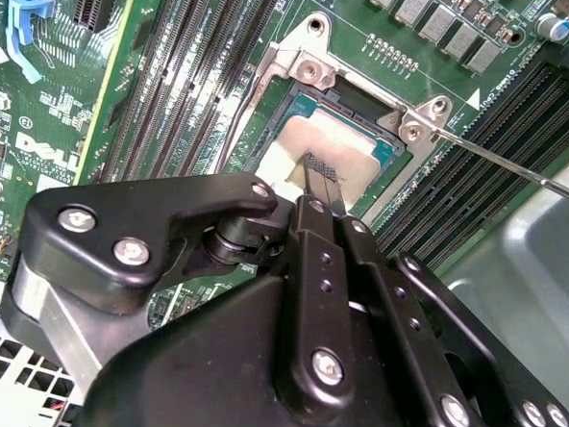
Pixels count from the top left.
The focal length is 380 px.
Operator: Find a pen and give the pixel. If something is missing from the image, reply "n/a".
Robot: n/a
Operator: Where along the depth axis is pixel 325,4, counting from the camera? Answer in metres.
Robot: 0.124 metres
